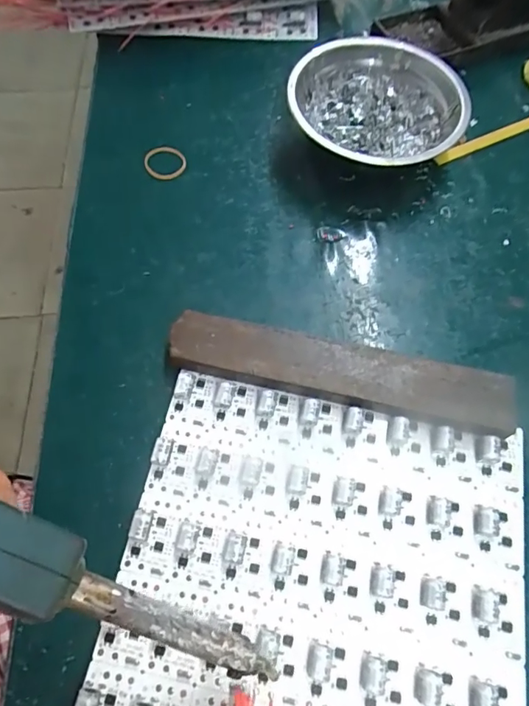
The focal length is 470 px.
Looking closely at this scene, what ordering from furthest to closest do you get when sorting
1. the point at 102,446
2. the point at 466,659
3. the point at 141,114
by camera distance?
the point at 141,114 > the point at 102,446 > the point at 466,659

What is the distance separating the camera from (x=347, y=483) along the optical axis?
25.2 centimetres

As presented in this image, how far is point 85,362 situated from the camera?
292 mm

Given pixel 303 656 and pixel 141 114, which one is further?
pixel 141 114

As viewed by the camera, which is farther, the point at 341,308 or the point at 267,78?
the point at 267,78

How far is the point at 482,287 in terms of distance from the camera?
0.316 metres

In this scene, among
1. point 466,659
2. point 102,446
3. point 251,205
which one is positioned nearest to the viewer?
point 466,659

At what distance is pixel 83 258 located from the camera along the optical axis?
32.5 cm

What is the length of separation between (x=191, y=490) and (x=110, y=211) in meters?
0.209

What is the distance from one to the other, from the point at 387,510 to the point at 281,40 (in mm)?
394

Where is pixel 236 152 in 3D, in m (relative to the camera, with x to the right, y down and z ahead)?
(-0.022, -0.155, 0.366)

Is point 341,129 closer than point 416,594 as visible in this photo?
No

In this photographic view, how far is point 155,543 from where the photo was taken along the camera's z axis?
0.815ft

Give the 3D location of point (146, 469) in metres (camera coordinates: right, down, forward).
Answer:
(-0.066, 0.065, 0.265)

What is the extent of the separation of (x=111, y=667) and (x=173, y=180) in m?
0.306

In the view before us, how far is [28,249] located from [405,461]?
47.85 inches

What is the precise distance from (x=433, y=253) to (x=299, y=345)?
0.410ft

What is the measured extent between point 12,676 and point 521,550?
26.0cm

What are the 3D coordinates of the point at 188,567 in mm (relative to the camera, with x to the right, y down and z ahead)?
(-39, 110, 244)

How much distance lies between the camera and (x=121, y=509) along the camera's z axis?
0.841 feet

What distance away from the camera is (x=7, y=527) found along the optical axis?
0.151 m

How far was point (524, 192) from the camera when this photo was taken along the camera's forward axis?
344 millimetres

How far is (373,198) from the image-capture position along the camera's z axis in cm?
34.3
